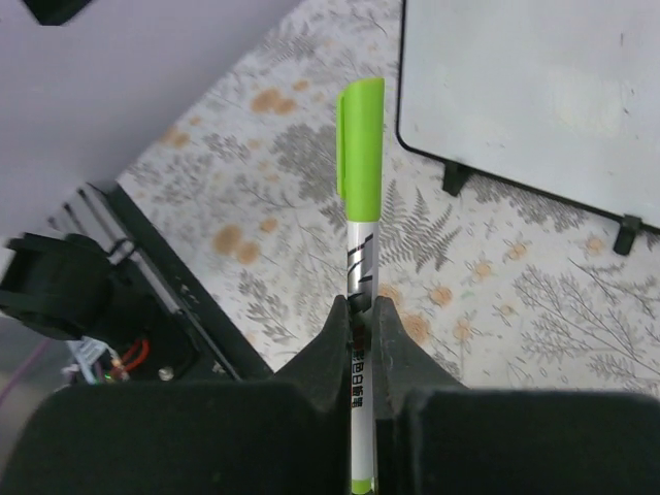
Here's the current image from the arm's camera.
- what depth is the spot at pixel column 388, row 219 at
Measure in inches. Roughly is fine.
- Roughly 18 in.
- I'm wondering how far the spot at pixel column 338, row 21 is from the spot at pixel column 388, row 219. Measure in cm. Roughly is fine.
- Roughly 36 cm.
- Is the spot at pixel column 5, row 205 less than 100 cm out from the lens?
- Yes.
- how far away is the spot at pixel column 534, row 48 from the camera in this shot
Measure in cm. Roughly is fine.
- Roughly 33 cm.
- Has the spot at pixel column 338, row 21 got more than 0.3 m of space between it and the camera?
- Yes.
